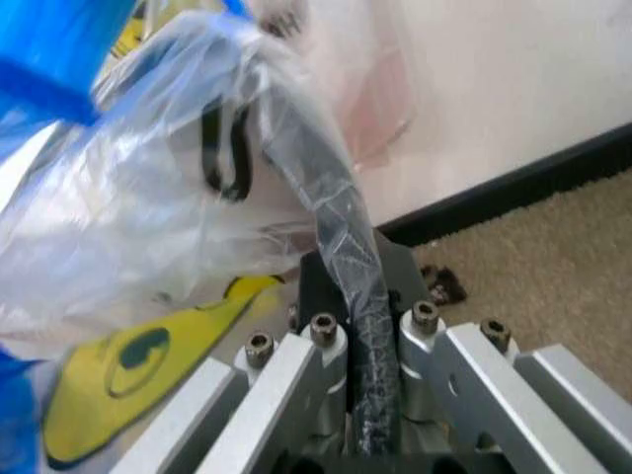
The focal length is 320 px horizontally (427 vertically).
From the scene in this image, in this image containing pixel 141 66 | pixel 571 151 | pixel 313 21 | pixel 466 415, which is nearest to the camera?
pixel 466 415

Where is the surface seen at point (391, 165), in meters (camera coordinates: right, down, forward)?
(0.097, -0.069, 0.391)

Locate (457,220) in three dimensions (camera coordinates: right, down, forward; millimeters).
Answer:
(196, -20, 429)

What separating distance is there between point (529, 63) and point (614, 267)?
0.609ft

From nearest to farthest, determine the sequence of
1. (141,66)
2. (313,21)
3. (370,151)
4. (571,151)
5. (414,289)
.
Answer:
1. (414,289)
2. (141,66)
3. (313,21)
4. (370,151)
5. (571,151)

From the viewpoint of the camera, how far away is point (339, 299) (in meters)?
0.104

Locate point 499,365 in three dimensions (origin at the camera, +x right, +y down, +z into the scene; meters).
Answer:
(0.041, 0.021, 0.070)

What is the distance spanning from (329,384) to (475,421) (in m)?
0.036

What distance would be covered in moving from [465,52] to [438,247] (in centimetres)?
20.4

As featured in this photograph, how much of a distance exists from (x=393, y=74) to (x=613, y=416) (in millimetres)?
232

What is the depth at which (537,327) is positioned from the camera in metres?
0.348

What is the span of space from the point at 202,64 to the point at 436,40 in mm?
254

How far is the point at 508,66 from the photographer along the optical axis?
30.8 centimetres

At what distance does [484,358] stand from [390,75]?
0.221 m

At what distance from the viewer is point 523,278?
1.230 feet

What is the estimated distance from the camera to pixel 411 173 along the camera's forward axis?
1.297 feet

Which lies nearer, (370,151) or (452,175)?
(370,151)

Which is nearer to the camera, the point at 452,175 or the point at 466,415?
the point at 466,415

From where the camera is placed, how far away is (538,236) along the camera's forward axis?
15.09 inches

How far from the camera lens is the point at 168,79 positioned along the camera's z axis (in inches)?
5.19

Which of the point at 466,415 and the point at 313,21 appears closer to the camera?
the point at 466,415

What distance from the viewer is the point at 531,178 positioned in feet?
1.239

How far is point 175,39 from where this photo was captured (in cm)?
13.0
